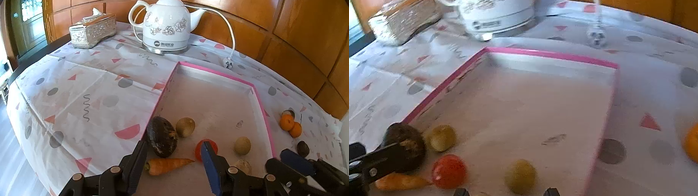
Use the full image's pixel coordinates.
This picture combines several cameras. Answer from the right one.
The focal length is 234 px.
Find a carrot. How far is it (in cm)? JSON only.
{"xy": [401, 181], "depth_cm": 19.4}
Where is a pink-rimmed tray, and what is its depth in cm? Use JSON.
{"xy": [598, 132], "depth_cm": 21.0}
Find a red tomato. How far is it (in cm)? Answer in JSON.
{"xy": [449, 166], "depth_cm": 18.6}
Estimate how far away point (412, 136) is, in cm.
21.0
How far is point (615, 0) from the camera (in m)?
0.376
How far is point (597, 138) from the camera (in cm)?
20.6
